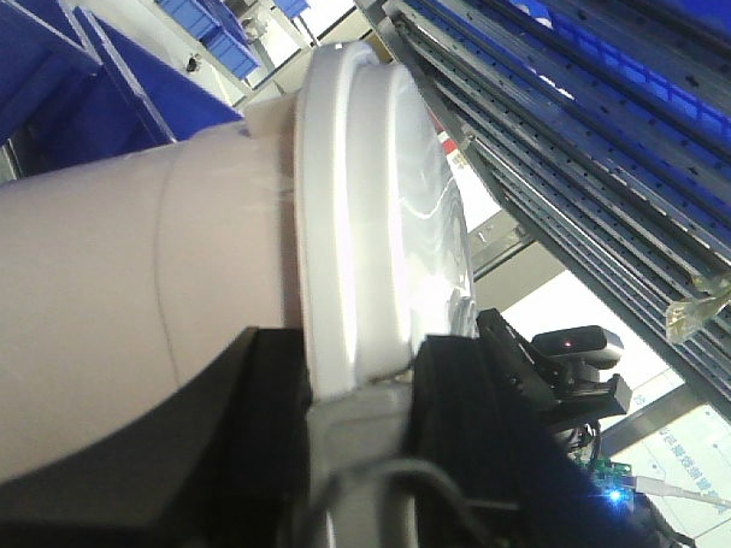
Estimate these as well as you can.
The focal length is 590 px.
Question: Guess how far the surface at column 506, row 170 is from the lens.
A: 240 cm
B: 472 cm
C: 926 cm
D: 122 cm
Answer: D

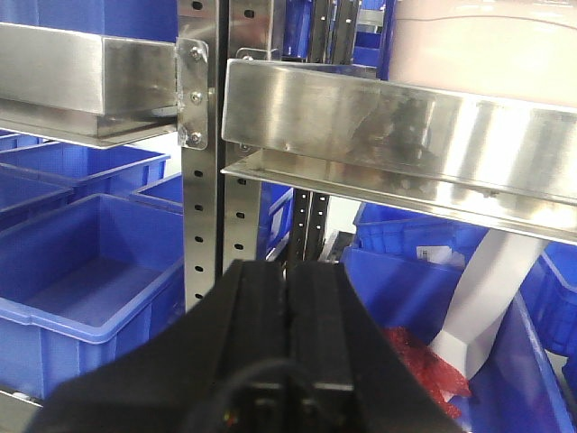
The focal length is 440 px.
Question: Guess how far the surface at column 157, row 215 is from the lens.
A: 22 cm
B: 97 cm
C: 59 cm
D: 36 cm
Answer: B

